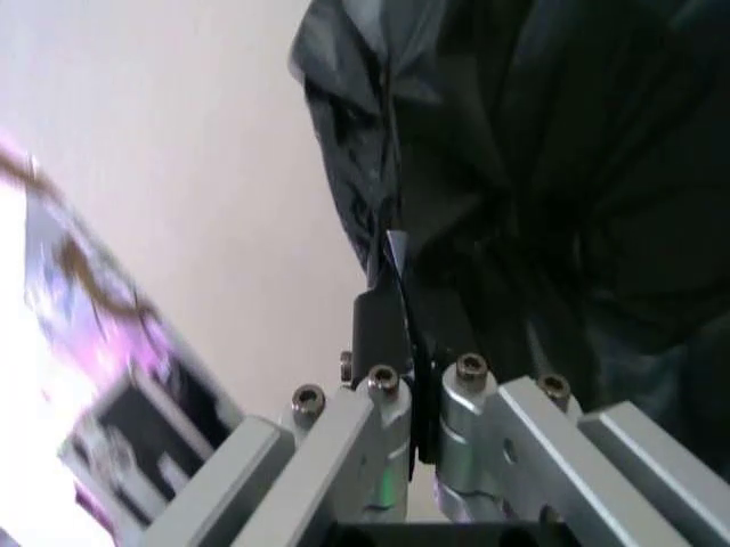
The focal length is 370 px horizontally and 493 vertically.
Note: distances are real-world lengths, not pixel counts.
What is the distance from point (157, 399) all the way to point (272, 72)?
33.88 inches

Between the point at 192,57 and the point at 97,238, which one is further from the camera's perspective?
the point at 97,238

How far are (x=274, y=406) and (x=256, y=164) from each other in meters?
0.325

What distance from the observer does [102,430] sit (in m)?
0.936

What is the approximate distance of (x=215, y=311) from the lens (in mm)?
588

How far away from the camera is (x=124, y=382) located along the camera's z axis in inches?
38.28

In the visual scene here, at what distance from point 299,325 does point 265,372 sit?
0.123 m

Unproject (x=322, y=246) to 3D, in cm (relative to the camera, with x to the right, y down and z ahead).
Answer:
(-4.7, -2.5, 44.4)

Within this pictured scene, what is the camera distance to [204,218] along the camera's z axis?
508 millimetres

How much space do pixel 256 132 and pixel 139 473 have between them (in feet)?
2.737

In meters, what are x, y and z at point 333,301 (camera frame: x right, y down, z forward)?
(-0.035, 0.025, 0.470)

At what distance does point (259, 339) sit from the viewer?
1.864 ft

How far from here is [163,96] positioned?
449 millimetres

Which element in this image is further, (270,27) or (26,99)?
(26,99)

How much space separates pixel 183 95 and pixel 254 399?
382mm

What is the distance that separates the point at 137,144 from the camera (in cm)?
50.2

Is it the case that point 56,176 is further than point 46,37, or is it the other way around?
point 56,176

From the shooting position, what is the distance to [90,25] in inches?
17.58

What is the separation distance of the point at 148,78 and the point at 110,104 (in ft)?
0.294

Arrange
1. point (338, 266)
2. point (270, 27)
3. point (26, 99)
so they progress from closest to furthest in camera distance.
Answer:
1. point (270, 27)
2. point (338, 266)
3. point (26, 99)

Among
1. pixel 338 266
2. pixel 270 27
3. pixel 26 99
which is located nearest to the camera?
pixel 270 27

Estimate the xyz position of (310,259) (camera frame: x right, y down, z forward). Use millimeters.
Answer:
(-62, -15, 459)

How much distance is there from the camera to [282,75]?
37.4 cm
